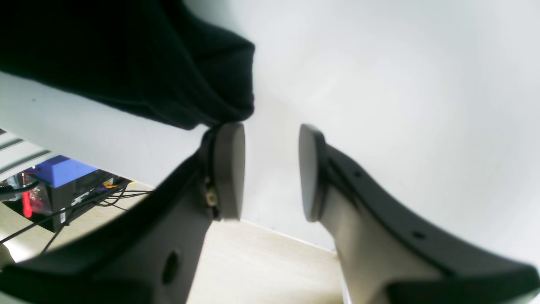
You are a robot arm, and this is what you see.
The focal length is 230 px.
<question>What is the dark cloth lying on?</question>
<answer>The dark cloth is lying on a white surface.</answer>
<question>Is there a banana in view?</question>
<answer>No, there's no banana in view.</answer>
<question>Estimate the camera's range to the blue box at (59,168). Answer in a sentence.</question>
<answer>It's 12.7 in away.</answer>
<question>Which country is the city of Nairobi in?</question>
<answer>Kenya</answer>
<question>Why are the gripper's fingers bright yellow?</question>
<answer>They're black, not yellow.</answer>
